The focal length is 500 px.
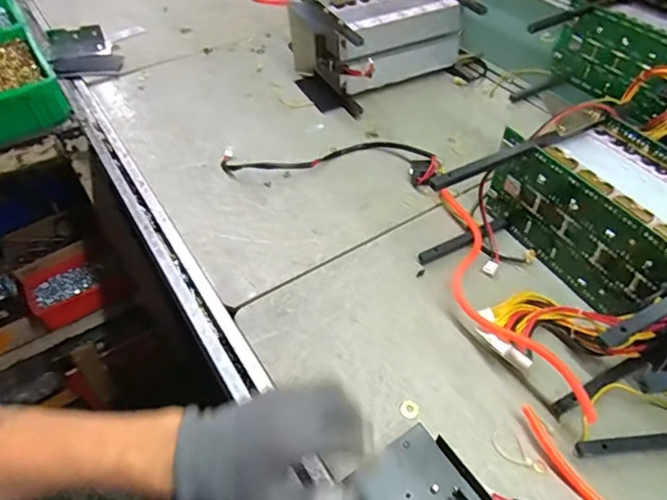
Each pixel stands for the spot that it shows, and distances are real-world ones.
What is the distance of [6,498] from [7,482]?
12mm

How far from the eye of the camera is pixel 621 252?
0.496 meters

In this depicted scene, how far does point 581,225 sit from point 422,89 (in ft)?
1.374

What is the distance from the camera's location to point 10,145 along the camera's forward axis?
2.507 feet

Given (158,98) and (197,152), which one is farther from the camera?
(158,98)

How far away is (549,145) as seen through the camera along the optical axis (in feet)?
1.823

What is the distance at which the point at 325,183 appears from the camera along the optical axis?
0.718 meters

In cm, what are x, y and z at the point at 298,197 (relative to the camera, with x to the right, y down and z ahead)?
(-4.8, -7.4, 70.2)

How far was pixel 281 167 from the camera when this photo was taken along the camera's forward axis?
73.3 centimetres

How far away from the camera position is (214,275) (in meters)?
0.608

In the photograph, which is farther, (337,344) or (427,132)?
(427,132)

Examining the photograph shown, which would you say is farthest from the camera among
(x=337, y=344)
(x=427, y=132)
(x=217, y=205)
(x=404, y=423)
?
(x=427, y=132)

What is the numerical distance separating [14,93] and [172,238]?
1.157 ft

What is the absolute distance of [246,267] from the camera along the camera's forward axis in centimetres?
61.1

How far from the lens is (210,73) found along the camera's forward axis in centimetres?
94.3

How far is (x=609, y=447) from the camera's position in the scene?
432 mm

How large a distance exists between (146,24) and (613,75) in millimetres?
930

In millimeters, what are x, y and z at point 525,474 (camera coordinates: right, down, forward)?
(168, 197, 442)

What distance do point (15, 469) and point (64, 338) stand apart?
781 millimetres

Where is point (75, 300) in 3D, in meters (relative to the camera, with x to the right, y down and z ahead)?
(-0.521, 0.101, 1.015)

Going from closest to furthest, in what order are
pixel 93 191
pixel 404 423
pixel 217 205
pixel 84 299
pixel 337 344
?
pixel 404 423 < pixel 337 344 < pixel 217 205 < pixel 93 191 < pixel 84 299

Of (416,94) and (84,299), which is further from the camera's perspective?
(84,299)

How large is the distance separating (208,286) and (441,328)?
0.275 metres
